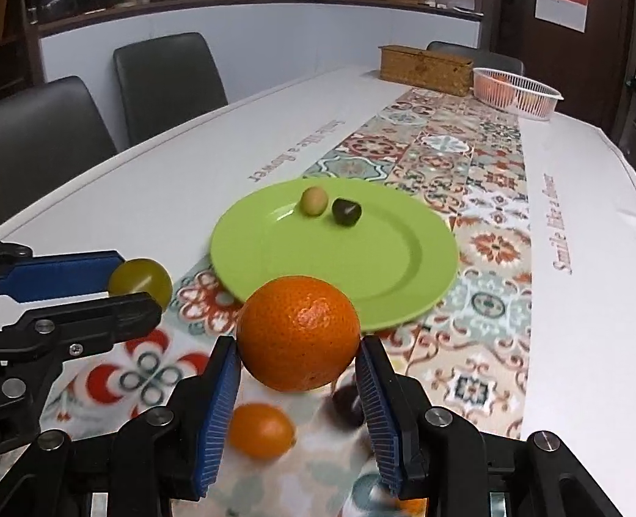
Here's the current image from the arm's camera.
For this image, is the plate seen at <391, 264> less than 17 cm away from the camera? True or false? false
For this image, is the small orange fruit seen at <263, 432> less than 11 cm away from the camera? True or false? false
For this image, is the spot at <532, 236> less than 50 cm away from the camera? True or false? true
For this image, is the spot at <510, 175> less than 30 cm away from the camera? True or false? false
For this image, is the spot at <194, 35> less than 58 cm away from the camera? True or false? false
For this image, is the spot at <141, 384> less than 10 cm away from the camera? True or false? false
